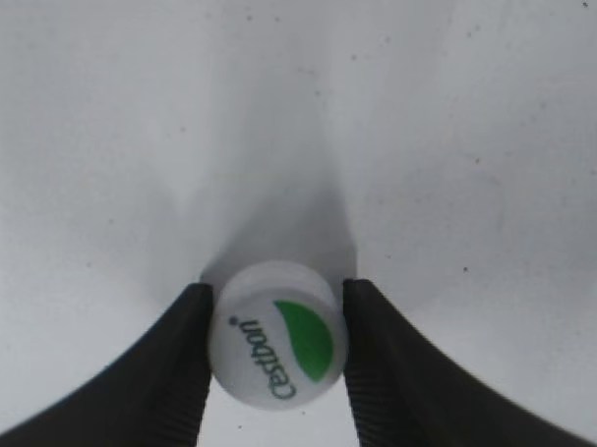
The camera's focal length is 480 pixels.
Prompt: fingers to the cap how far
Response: Around 1.7cm

